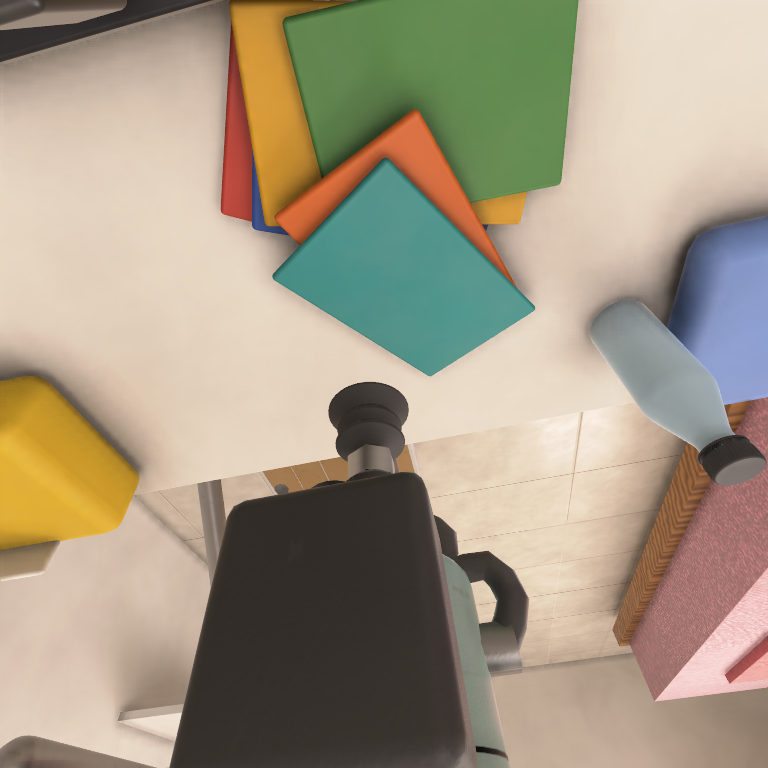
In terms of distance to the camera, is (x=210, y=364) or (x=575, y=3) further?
(x=210, y=364)

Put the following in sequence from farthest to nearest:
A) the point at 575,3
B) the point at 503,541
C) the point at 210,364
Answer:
the point at 503,541
the point at 210,364
the point at 575,3

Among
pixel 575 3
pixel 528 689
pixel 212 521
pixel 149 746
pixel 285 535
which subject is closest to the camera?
pixel 285 535

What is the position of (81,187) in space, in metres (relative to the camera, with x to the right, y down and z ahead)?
(-0.158, -0.103, 0.228)

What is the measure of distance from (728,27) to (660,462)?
6.187ft

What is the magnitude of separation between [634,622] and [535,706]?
4.662 ft

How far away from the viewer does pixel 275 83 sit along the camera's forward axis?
191mm

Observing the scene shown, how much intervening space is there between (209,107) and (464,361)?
8.53 inches

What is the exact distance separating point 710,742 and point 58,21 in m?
4.471

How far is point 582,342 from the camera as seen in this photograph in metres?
0.318

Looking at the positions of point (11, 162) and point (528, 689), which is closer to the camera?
point (11, 162)

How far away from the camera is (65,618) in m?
1.293

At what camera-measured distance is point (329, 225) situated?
0.217 m

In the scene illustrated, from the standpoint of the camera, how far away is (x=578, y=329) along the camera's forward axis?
31.0 centimetres

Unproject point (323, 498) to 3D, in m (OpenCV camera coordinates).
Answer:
(-0.009, 0.017, 0.065)

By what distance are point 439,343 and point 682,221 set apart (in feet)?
0.530

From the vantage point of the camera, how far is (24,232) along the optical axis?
24.1 cm

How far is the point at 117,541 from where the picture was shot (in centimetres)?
155.1

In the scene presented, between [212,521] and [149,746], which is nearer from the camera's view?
[212,521]

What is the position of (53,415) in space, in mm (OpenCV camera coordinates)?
(-228, 22, 299)

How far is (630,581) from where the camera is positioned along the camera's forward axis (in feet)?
8.238

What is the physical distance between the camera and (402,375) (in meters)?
0.328

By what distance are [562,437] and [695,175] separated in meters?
1.484
